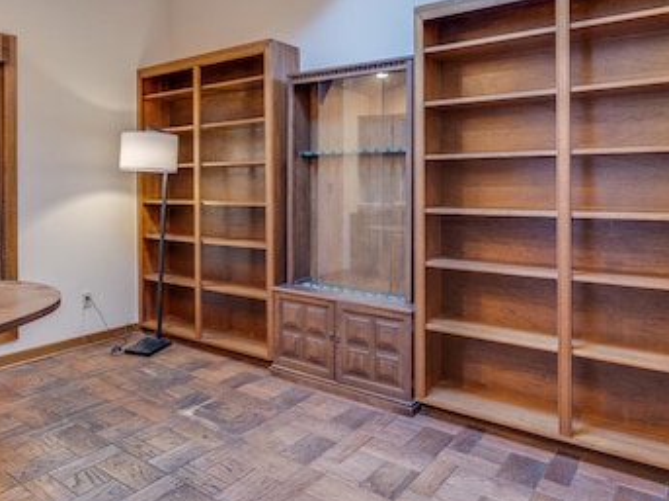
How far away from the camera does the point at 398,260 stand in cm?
332

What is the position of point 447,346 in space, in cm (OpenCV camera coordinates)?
(65, 54, 327)

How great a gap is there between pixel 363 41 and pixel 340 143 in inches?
26.7

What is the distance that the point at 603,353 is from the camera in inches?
102

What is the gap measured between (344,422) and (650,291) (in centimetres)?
165

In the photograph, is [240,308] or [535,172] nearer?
[535,172]

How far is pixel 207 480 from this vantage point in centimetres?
241

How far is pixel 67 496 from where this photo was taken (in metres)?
2.27

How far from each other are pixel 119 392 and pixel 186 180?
1762 millimetres

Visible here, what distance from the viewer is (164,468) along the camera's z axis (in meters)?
2.50

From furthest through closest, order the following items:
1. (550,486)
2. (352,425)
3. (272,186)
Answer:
(272,186)
(352,425)
(550,486)

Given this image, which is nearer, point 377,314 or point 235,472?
point 235,472

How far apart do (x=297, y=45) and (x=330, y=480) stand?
2.78 metres

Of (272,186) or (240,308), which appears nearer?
(272,186)

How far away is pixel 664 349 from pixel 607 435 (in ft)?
1.56

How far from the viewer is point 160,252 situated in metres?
4.04

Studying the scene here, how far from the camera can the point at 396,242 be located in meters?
3.33

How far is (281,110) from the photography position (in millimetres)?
3536

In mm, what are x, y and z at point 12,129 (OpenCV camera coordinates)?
(-2306, -867, 3560)

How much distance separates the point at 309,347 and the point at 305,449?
0.85m

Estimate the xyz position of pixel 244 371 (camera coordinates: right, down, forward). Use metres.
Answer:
(-0.63, 0.81, 3.72)

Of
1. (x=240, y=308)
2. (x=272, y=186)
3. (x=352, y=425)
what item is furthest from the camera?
(x=240, y=308)

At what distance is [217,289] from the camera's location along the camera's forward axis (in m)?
3.99
